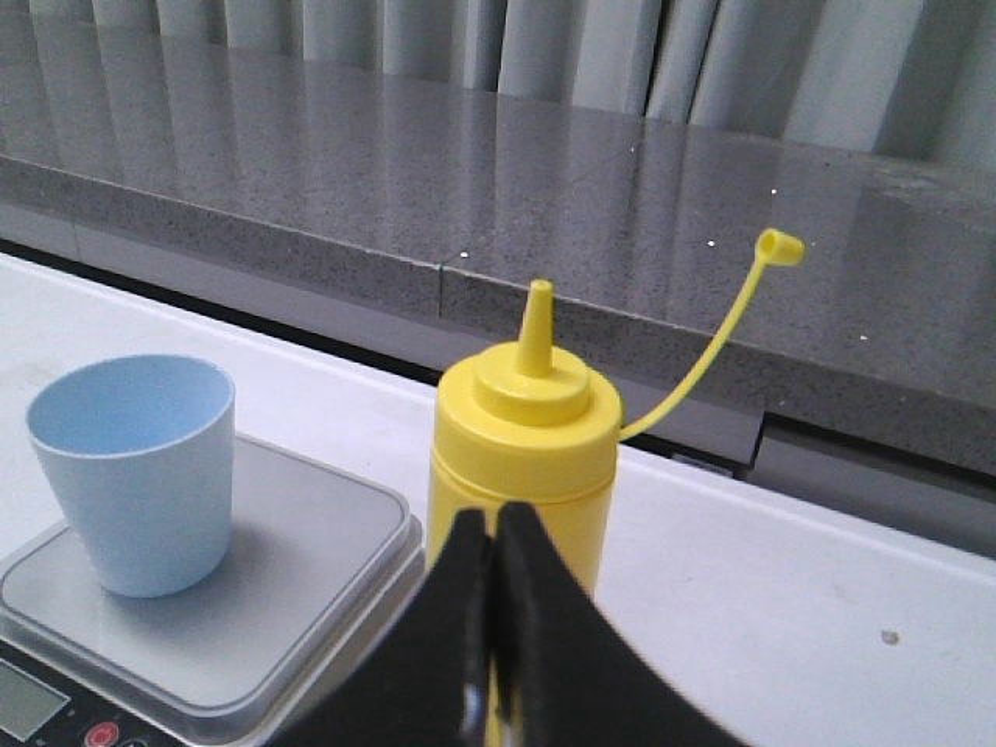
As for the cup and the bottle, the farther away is the cup.
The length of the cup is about 101 millimeters.
